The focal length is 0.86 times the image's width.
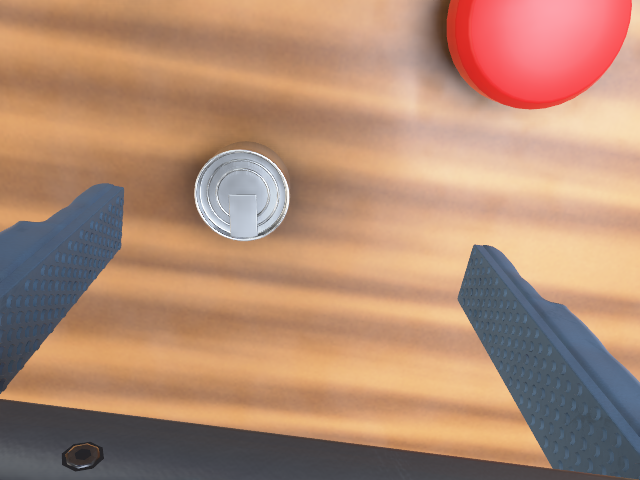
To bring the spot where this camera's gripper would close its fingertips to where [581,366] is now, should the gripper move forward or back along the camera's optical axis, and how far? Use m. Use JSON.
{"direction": "back", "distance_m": 0.073}

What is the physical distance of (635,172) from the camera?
0.300 metres

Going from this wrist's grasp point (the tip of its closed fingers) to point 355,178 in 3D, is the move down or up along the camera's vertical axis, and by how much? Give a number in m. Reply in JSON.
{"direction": "up", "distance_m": 0.035}

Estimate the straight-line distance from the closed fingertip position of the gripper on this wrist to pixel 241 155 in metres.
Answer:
0.084

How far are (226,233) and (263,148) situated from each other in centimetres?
4.8

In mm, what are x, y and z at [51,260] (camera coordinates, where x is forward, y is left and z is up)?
(141, 68, -5)

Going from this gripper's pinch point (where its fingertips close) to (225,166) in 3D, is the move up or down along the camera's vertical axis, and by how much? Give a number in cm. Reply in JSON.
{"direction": "up", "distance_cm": 3.8}

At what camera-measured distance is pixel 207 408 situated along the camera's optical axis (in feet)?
1.151

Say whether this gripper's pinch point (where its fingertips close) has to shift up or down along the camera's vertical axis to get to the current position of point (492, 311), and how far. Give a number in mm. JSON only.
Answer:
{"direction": "down", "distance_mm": 21}

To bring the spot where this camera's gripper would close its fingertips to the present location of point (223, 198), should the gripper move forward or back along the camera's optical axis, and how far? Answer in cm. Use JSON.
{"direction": "forward", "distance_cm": 7.3}

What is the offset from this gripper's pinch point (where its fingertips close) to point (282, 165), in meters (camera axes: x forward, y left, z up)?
(0.079, 0.011, 0.041)

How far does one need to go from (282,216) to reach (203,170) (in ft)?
0.147

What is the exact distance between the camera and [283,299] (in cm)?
32.4

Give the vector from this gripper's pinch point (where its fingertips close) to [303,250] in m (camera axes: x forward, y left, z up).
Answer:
(0.106, 0.001, -0.004)

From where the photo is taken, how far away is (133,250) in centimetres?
31.3

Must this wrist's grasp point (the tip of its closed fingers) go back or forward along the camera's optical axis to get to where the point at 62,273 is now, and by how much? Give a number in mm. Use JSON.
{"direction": "back", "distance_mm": 59}

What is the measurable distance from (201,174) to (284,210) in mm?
44

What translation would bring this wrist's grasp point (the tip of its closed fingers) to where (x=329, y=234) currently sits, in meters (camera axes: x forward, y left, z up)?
(0.102, -0.013, 0.005)

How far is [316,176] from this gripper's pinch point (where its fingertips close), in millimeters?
98

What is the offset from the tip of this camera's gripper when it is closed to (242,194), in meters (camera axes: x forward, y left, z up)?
(0.072, 0.031, 0.025)
